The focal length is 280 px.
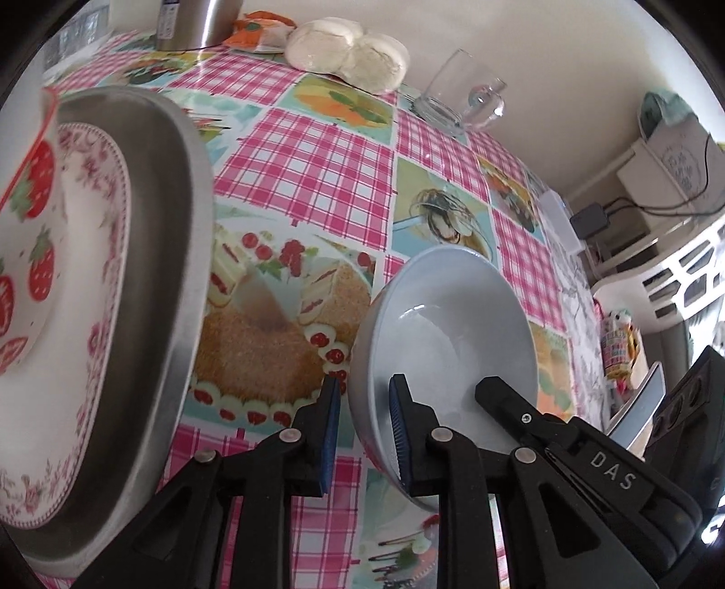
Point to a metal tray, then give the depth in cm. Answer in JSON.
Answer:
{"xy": [167, 271], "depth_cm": 7.4}

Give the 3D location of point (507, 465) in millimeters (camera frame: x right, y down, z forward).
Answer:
(44, 46, 66)

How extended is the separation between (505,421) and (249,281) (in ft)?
0.497

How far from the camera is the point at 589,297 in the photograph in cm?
35.0

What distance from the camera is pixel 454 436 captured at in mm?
76

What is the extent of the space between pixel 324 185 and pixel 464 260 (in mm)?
110

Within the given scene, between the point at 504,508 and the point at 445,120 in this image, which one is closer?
the point at 504,508

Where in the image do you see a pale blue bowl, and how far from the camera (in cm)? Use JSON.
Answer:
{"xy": [453, 335], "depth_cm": 16.3}

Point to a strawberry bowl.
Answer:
[22,253]

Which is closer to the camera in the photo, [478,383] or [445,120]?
[478,383]

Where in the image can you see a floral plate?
[91, 362]

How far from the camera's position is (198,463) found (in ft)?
0.200

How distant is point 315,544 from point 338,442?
57 millimetres

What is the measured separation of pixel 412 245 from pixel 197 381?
0.523 feet

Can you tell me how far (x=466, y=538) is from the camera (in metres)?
0.040

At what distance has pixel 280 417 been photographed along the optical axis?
119 millimetres

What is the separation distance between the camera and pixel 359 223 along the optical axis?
17.9 cm

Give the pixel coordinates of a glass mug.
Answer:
(458, 94)

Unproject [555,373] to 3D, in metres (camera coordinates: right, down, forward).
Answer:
(0.194, 0.061, 0.225)

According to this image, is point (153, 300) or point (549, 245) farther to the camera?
point (549, 245)

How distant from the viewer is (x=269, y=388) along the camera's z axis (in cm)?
12.2

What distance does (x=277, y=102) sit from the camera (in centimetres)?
19.5
